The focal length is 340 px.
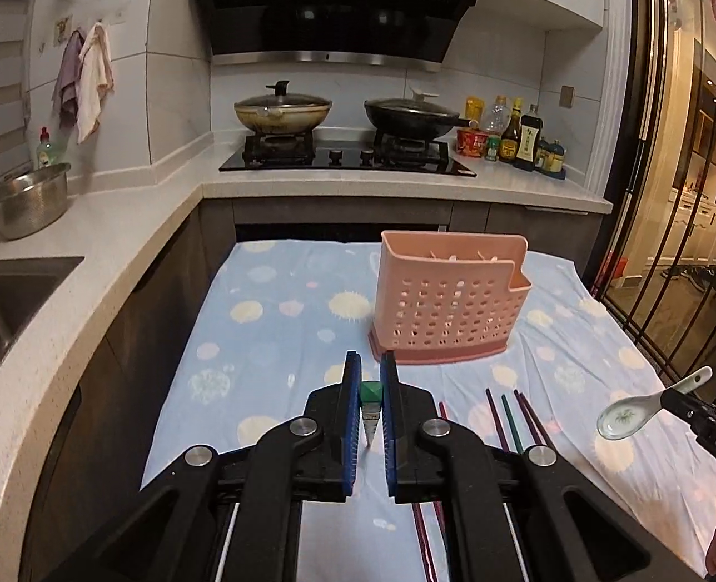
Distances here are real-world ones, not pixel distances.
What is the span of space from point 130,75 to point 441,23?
1032 millimetres

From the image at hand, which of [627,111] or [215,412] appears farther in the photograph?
[627,111]

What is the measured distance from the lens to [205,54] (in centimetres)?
96.1

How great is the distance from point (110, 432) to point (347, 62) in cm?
137.0

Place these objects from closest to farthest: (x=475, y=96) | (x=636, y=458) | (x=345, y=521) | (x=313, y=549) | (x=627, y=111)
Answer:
(x=313, y=549)
(x=345, y=521)
(x=636, y=458)
(x=627, y=111)
(x=475, y=96)

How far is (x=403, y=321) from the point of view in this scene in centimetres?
37.6

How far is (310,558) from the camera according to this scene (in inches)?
8.39

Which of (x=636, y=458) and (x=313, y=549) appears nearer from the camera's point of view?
(x=313, y=549)

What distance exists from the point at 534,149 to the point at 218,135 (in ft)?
4.213

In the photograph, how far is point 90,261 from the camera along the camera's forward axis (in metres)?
0.438

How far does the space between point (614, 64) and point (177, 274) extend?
1513 millimetres

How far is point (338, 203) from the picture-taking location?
0.866 meters

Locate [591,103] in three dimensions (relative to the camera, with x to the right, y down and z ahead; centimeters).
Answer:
(89.4, -70.8, 94.0)

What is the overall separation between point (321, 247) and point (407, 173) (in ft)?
1.445

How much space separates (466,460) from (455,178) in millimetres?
966

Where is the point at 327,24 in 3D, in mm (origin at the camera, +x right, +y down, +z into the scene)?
(-118, -937, 940)

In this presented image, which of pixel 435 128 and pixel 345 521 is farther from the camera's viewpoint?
pixel 435 128

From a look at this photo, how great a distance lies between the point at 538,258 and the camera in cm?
65.8

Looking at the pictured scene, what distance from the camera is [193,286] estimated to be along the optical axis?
795 millimetres

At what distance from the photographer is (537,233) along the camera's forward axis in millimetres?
998

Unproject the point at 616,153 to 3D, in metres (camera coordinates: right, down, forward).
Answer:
(0.930, -0.482, 0.899)

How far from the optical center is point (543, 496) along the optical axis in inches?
1.94

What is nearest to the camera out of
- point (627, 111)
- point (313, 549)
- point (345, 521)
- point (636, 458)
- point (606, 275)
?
point (313, 549)
